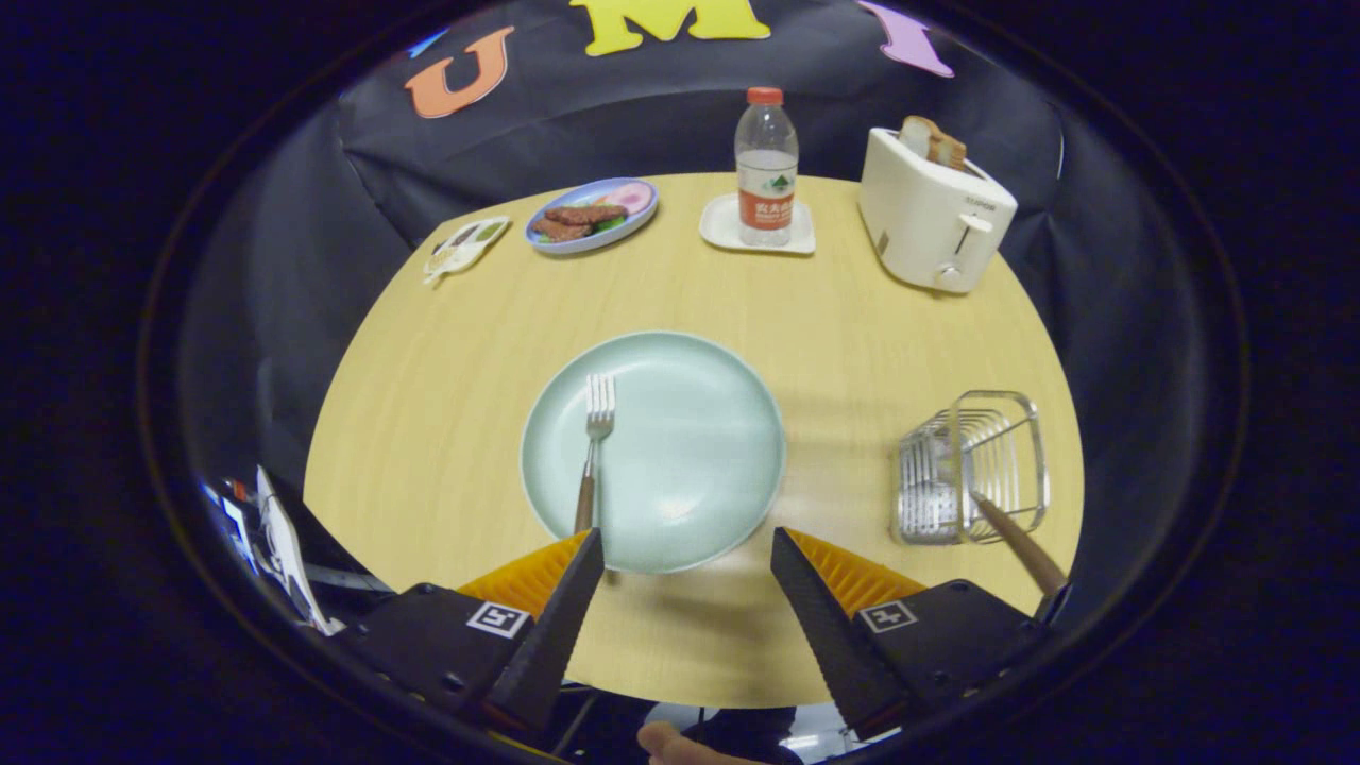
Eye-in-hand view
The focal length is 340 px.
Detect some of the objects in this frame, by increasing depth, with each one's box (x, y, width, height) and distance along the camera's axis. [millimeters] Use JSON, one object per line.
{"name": "plastic water bottle", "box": [734, 87, 64, 159], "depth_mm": 229}
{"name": "light green plate", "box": [521, 332, 264, 242], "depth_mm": 261}
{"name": "silver fork", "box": [574, 374, 41, 159], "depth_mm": 297}
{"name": "brown meat", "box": [532, 218, 59, 24], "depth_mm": 411}
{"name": "brown meat", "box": [544, 205, 83, 20], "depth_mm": 413}

